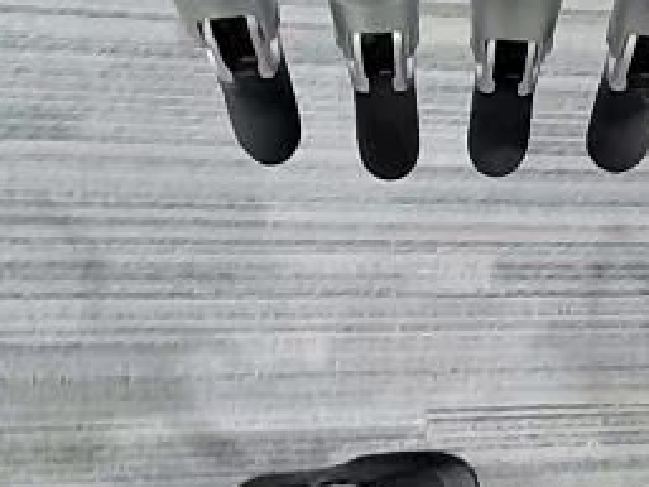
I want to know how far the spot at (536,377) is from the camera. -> 61.4 centimetres from the camera.
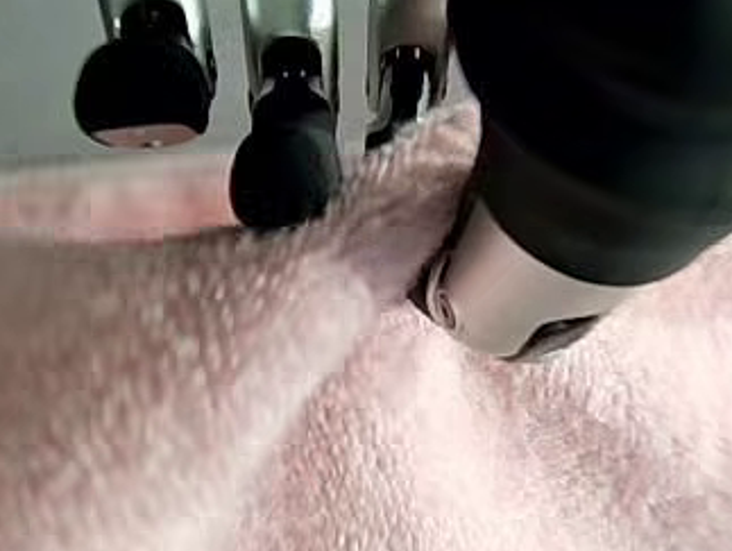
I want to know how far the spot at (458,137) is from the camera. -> 12.2 centimetres from the camera.
